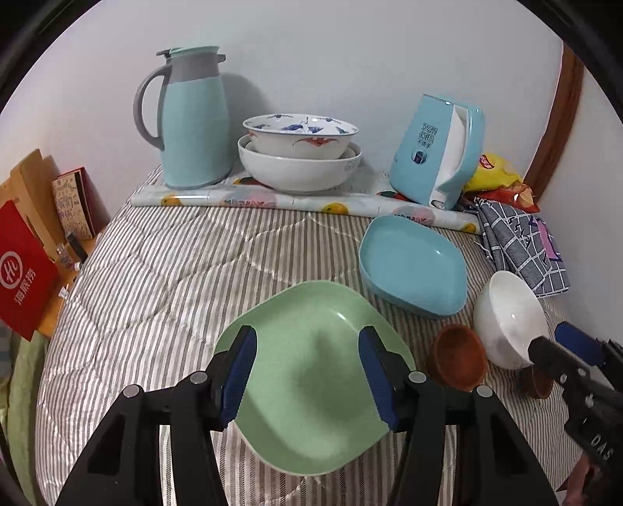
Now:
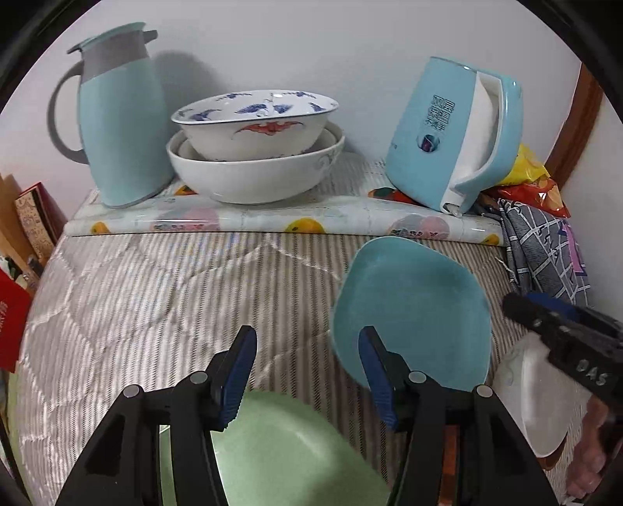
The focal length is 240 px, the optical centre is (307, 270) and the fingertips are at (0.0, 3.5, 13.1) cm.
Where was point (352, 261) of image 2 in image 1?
[367, 230]
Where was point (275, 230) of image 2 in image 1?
[315, 210]
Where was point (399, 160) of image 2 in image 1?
[399, 170]
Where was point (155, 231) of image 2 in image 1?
[222, 205]
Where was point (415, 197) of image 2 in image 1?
[410, 196]
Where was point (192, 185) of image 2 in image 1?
[255, 174]
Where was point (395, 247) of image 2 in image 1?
[397, 223]
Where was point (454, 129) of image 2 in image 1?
[437, 146]
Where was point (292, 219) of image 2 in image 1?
[327, 203]
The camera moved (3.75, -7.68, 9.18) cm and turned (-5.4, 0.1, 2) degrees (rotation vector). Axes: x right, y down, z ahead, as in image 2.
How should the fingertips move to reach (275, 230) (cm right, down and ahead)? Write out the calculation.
Match in image 1: (315, 210)
Lens distortion: small
Corrected for the turn = (315, 210) rotated by (5.4, -0.1, -2) degrees = (312, 185)
Parallax in y = 185 − 230 = -45 px
Pixels from centre = 185 − 270 = -85 px
Depth = (focal length × move down − pixels from centre × move ahead) / parallax = (240 × (-7.68) − (-85) × 9.18) / (-45) = (-1843.2 − (-780.3)) / (-45) = -1062.9 / (-45) = 23.6 cm
Right of the camera = (x − centre x) × depth / focal length = (275 − 307) × 23.6 / 240 = -3.1 cm
Down from the camera = (y − centre y) × depth / focal length = (230 − 270) × 23.6 / 240 = -3.9 cm
Offset = (right, down, depth) − fingertips = (-3.1, -3.9, 23.6) − (0.0, 3.5, 13.1) = (-3.1, -7.4, 10.5) cm
Between the fingers? no
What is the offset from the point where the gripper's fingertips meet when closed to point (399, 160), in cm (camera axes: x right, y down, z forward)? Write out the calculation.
Match in image 1: (399, 170)
Lens distortion: too large to triangulate
Depth ≈ 27.0 cm
Right of the camera ≈ 11.8 cm
Down from the camera ≈ -14.3 cm
Offset = (right, down, depth) − fingertips = (11.8, -14.3, 27.0) − (0.0, 3.5, 13.1) = (11.8, -17.8, 13.9) cm
Between the fingers? no
